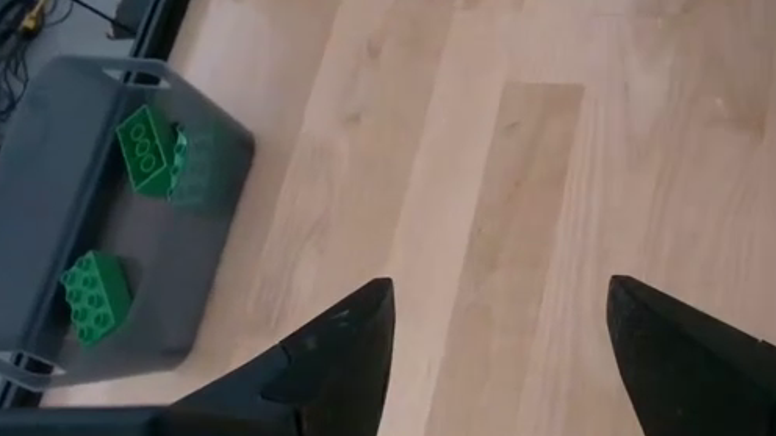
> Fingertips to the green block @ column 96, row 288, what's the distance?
roughly 34.4 centimetres
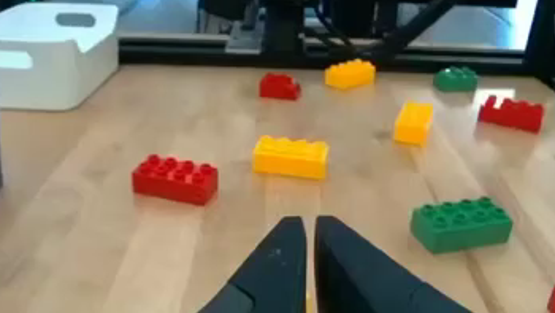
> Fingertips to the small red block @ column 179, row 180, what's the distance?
roughly 30.5 centimetres
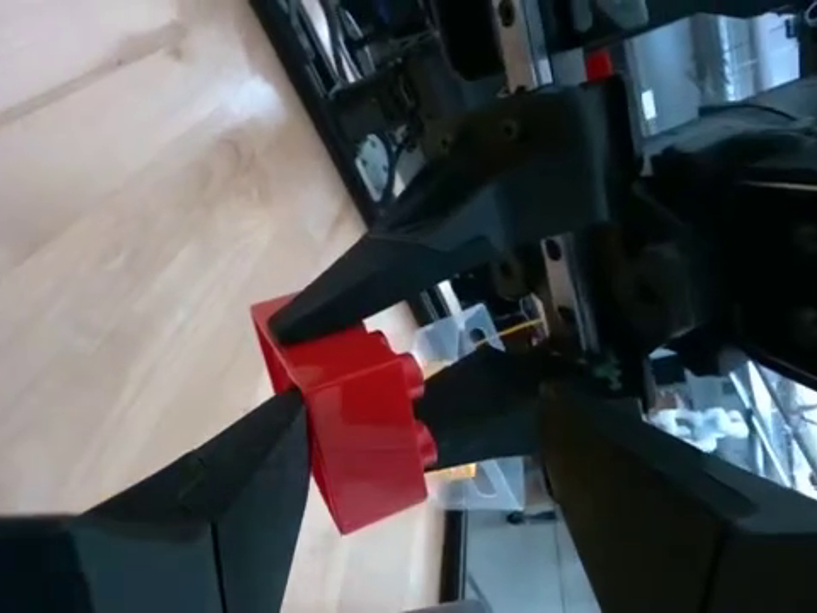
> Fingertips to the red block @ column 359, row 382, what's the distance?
roughly 1.5 centimetres
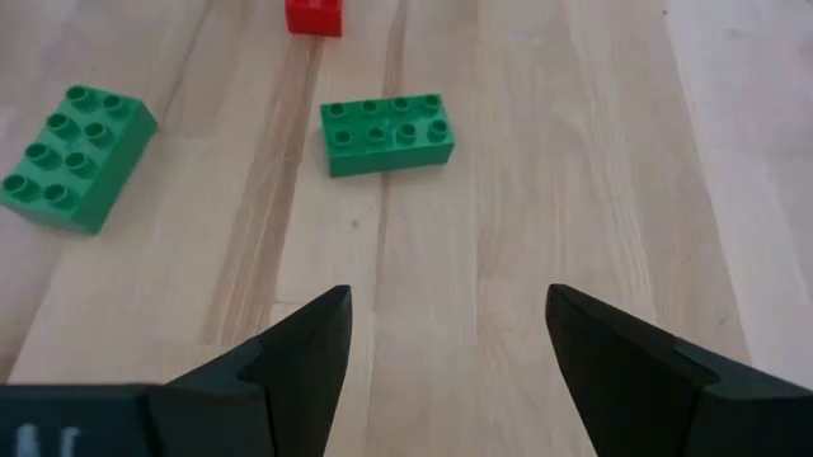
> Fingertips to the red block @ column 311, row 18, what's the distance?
roughly 19.8 centimetres
